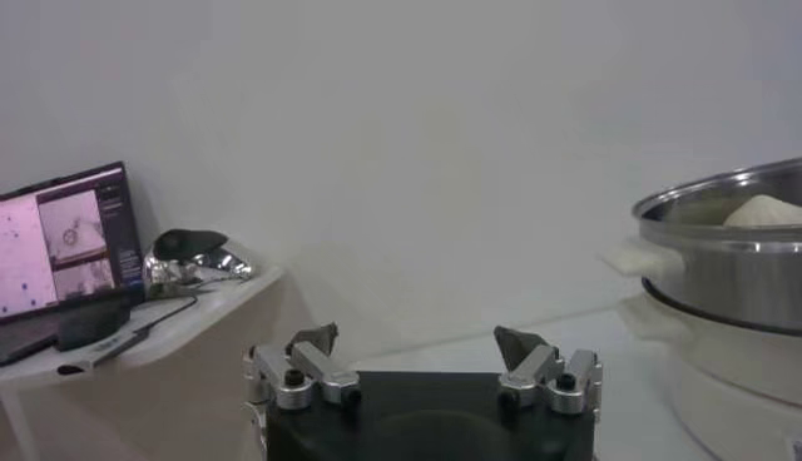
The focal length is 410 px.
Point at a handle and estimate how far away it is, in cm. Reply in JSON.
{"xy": [639, 258], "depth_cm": 33.8}
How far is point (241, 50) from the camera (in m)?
0.653
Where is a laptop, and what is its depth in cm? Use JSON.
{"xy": [70, 253], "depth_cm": 69.7}
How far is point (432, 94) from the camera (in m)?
0.631
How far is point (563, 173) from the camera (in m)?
0.631
